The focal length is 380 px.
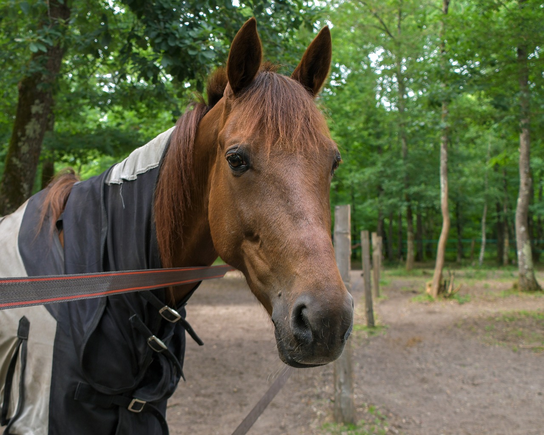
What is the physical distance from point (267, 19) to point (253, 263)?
3.72 m

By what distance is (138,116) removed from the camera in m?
7.17

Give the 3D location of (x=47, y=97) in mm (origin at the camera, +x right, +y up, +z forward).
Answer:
(-2966, 1591, 5074)

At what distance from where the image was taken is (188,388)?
5.20 meters

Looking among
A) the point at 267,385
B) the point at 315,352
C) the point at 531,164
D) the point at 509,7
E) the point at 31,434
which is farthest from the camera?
the point at 531,164

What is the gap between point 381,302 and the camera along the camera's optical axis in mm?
11086

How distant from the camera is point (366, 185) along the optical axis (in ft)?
67.3

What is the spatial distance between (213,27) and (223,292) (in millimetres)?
10498

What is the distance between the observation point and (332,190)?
88.1ft

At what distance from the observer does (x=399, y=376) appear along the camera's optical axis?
5.60 metres

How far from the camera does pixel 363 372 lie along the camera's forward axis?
5.72m

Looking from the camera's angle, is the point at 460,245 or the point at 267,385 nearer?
the point at 267,385

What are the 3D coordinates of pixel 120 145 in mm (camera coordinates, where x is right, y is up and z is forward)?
(-2792, 1339, 7102)

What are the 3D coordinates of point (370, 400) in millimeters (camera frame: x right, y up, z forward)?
(1223, -2271, 4758)

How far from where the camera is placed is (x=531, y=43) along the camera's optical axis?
258 inches

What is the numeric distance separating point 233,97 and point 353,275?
53.2 ft

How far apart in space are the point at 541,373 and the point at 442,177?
26.1 feet

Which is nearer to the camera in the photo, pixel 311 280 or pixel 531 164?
pixel 311 280

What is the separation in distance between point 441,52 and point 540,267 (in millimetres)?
15249

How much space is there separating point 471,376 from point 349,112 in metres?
16.6

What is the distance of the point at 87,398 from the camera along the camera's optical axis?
156cm

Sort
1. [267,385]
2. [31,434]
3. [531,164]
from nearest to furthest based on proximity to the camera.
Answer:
1. [31,434]
2. [267,385]
3. [531,164]

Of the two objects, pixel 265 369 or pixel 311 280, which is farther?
pixel 265 369
